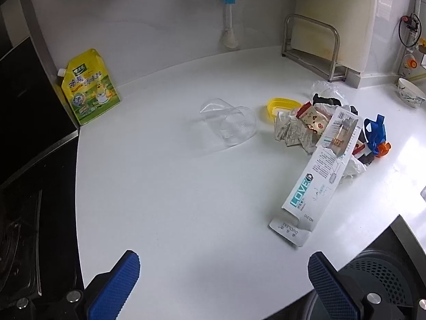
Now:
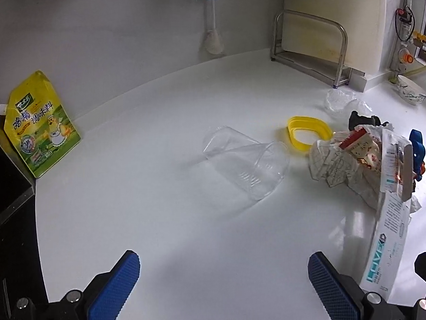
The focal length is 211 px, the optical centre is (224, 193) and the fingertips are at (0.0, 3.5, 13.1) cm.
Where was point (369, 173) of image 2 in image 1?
[317, 137]
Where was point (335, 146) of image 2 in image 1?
[293, 116]
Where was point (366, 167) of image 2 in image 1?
[312, 131]
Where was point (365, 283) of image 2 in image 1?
[289, 206]
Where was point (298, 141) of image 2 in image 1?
[271, 114]
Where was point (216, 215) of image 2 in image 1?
[200, 153]
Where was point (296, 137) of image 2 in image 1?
[274, 112]
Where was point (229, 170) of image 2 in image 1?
[217, 127]
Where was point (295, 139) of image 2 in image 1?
[273, 113]
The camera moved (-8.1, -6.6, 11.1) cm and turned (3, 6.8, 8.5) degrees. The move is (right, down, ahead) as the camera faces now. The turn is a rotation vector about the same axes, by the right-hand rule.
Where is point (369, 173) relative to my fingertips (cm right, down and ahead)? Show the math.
In image 1: (317, 137)
Lens distortion: too large to triangulate
Estimated depth ~ 21.2 cm
Right of the camera ~ 17.7 cm
Down from the camera ~ -2.5 cm
Offset = (right, down, depth) - fingertips = (17.7, -2.5, 21.2) - (0.0, 3.5, 13.1) = (17.7, -6.0, 8.1) cm
Would closing now pinch that exact spot? no
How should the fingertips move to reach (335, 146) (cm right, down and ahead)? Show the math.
In image 1: (293, 116)
Lens distortion: too large to triangulate
Estimated depth ~ 22.6 cm
Right of the camera ~ 13.5 cm
Down from the camera ~ -5.7 cm
Offset = (right, down, depth) - fingertips = (13.5, -5.7, 22.6) - (0.0, 3.5, 13.1) = (13.5, -9.2, 9.5) cm
Would closing now pinch that exact spot? no
